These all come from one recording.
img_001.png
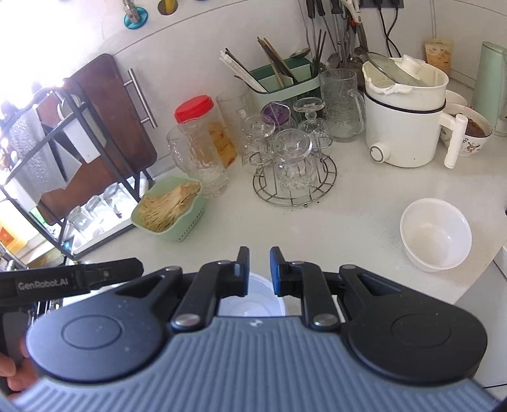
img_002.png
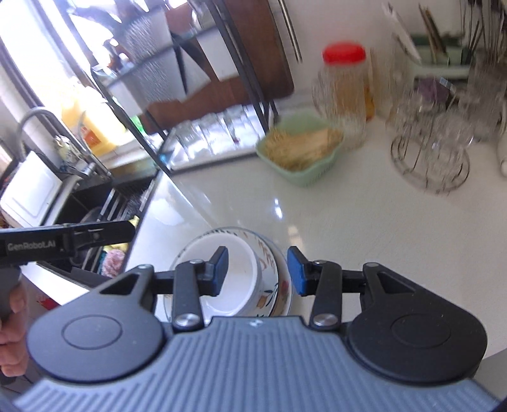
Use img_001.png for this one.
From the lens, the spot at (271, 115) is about 402 mm away.
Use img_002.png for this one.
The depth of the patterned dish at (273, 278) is 288 mm.
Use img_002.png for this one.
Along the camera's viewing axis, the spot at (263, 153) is 422 mm out.
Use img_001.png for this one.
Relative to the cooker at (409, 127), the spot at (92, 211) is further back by 144 mm.
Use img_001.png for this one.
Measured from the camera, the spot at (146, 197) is 454 mm away.
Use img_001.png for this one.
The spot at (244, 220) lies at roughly 419 mm from the camera.
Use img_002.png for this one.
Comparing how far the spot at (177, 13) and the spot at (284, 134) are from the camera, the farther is the spot at (284, 134).
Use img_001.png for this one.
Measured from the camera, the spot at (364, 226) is 342 mm away.
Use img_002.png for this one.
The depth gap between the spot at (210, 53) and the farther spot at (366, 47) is 60 mm.
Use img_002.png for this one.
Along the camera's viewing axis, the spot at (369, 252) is 302 mm out.
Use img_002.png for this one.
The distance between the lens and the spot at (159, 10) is 263 mm.
